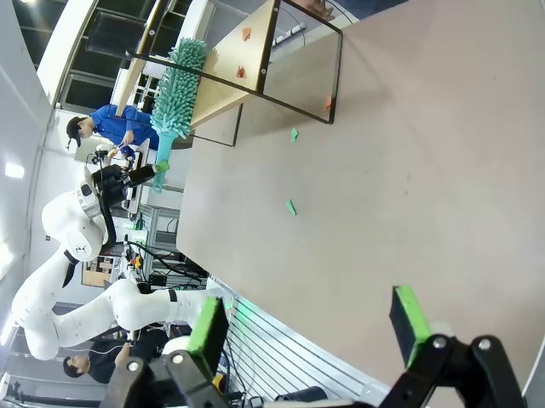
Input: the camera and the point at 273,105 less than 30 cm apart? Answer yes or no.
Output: no
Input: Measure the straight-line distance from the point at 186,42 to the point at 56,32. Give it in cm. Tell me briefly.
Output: Straight line: 481.7 cm.
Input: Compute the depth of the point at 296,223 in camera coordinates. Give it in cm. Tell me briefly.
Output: That's 57.2 cm.
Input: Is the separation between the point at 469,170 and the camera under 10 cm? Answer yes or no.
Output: no
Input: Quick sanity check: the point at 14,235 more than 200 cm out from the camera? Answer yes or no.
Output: yes
